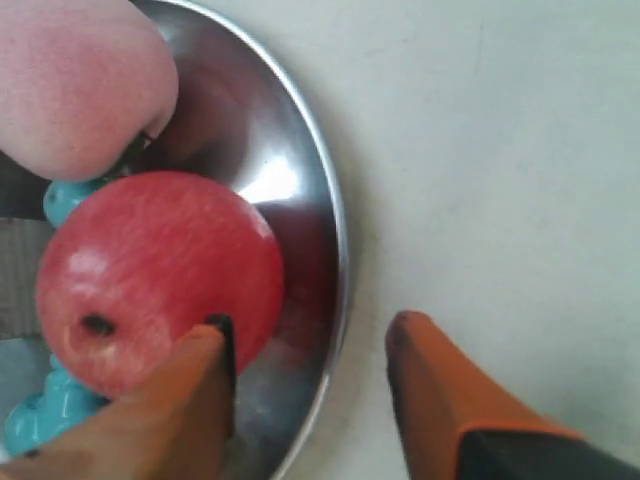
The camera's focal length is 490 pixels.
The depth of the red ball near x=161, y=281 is 0.134m.
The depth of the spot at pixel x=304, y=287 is 0.187m.
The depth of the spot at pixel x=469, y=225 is 0.175m.
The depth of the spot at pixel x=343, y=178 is 0.194m.
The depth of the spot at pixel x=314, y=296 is 0.185m.
